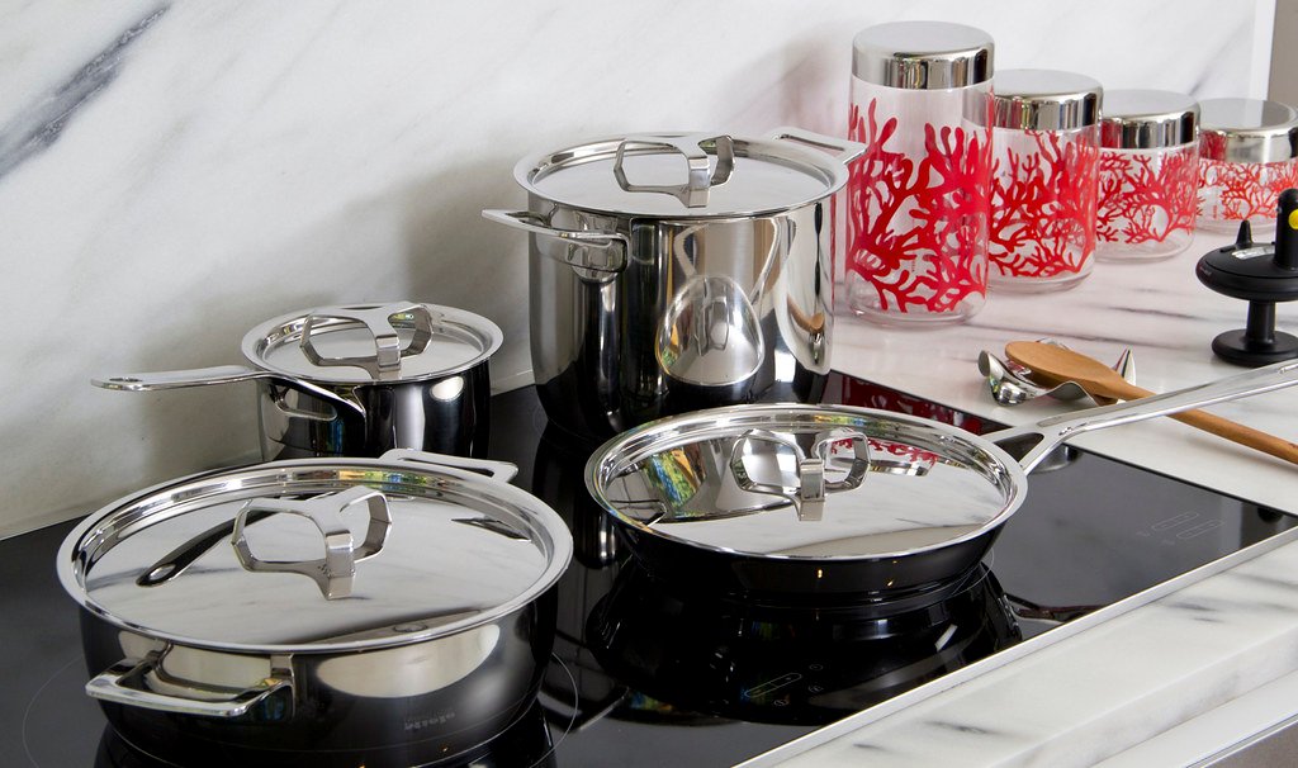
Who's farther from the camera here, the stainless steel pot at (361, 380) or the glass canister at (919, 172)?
The glass canister.
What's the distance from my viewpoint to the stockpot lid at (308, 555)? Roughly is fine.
1.1 m.
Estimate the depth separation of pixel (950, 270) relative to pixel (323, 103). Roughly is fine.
0.2 m.
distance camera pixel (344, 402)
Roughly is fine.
1.3 m.
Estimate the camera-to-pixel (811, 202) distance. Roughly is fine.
1.4 m.
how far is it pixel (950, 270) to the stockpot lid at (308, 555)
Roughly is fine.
0.7 m.
